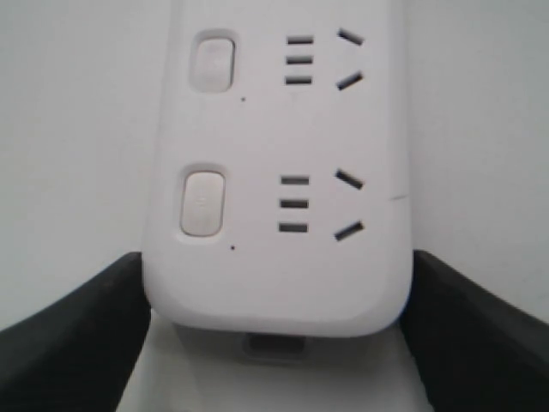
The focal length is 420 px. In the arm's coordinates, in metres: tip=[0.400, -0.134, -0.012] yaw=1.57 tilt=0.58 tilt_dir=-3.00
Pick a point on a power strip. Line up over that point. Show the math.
Power strip: at (277, 232)
Spot straight below the gripper: (278, 299)
Error right in the image ≈ 0.001 m
Error up in the image ≈ 0.017 m
Image right, in the arm's axes = (cos(yaw), sin(yaw)) = (cos(1.57), sin(1.57)) = (0.001, 1.000)
Image up, in the arm's axes = (-sin(yaw), cos(yaw)) = (-1.000, 0.001)
Move = error right × image right + error up × image up = 0.001 × (0.001, 1.000) + 0.017 × (-1.000, 0.001) = (-0.017, 0.001) m
Goal = tip + move = (0.400, -0.134) + (-0.017, 0.001) = (0.383, -0.133) m
Length of the move = √((-0.017)² + 0.001²) = 0.017 m
Lined up before the move (within 0.02 m)? 0.017 < 0.02, so yes
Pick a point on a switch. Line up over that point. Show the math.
Switch: at (204, 186)
Spot straight below the gripper: (278, 299)
Error right in the image ≈ -0.019 m
Error up in the image ≈ 0.029 m
Image right, in the arm's axes = (cos(yaw), sin(yaw)) = (cos(1.57), sin(1.57)) = (0.001, 1.000)
Image up, in the arm's axes = (-sin(yaw), cos(yaw)) = (-1.000, 0.001)
Move = error right × image right + error up × image up = -0.019 × (0.001, 1.000) + 0.029 × (-1.000, 0.001) = (-0.029, -0.019) m
Goal = tip + move = (0.400, -0.134) + (-0.029, -0.019) = (0.371, -0.153) m
Length of the move = √((-0.029)² + (-0.019)²) = 0.035 m
Lined up before the move (within 0.02 m)? 0.035 ≥ 0.02, so no
